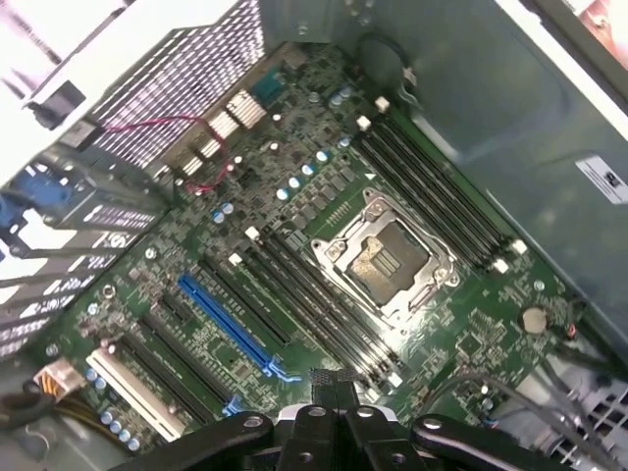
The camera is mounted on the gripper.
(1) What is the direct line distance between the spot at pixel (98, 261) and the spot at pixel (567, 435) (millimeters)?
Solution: Approx. 323 millimeters
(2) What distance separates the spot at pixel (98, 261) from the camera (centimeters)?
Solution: Approx. 26.0 centimeters
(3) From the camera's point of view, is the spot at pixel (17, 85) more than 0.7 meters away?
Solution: No
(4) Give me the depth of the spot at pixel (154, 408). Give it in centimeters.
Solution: Approx. 27.4 centimeters
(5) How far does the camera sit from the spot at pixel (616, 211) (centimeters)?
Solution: Approx. 20.4 centimeters
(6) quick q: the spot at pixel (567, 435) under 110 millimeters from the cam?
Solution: No
